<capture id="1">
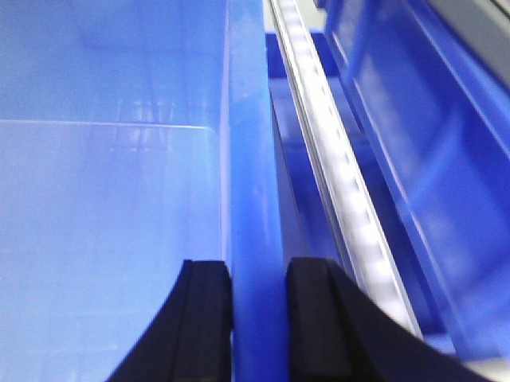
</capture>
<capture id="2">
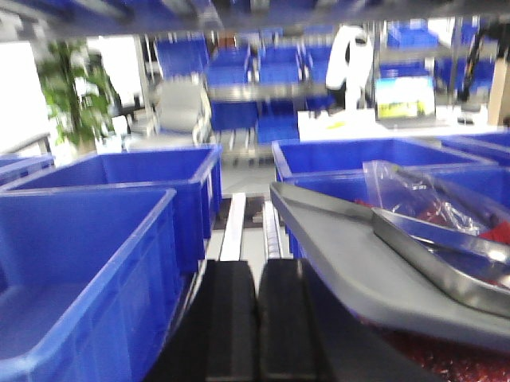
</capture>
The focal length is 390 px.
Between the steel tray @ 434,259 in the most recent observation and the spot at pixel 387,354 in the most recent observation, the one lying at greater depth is the steel tray @ 434,259 in the most recent observation.
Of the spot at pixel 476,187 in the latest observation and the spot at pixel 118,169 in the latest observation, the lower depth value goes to the spot at pixel 476,187 in the latest observation.
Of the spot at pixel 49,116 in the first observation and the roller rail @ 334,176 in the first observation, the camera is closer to the spot at pixel 49,116 in the first observation.
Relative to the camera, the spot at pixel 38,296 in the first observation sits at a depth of 10 inches.
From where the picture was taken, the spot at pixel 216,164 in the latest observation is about 36 inches away.
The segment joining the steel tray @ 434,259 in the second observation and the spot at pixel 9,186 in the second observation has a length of 26 inches.
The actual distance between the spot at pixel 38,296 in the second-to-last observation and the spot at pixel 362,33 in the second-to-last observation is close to 15 inches.
